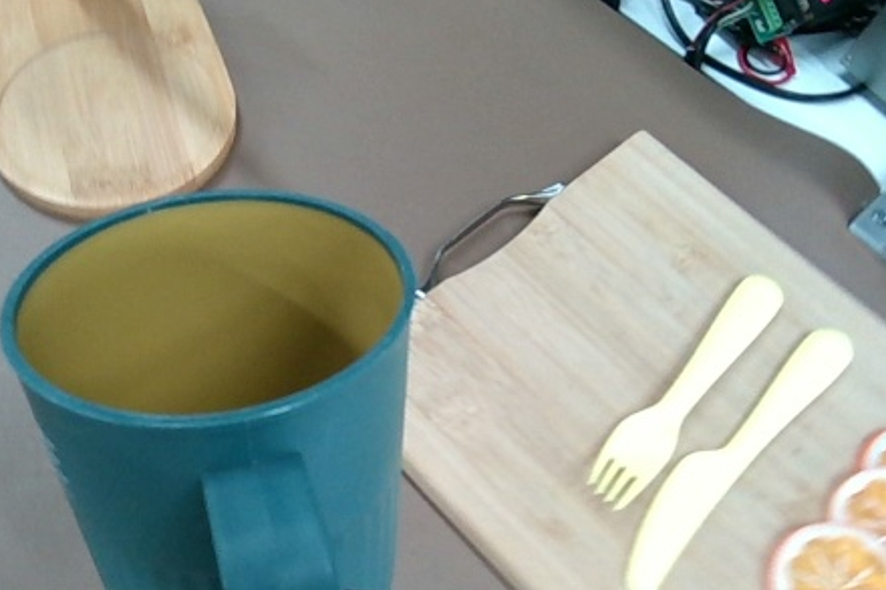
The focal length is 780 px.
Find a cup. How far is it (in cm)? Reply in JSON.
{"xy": [208, 423], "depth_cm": 13.2}
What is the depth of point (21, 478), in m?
0.344
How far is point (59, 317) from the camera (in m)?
0.172
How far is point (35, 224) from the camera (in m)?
0.401
